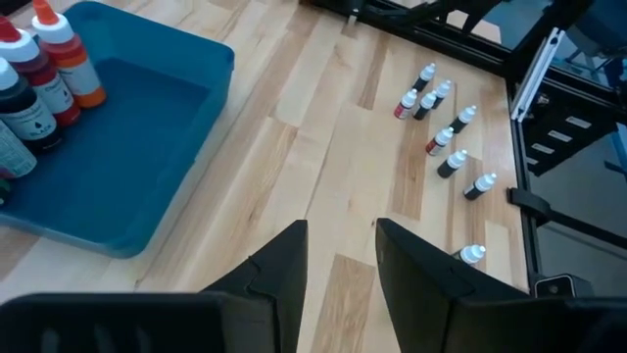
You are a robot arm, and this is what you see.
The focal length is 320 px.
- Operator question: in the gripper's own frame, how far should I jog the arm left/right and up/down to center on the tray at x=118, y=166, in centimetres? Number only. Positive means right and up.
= (-22.0, -4.6)
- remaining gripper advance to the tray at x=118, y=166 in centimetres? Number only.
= 22.1
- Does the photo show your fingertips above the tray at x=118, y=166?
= no
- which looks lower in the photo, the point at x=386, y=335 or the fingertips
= the point at x=386, y=335
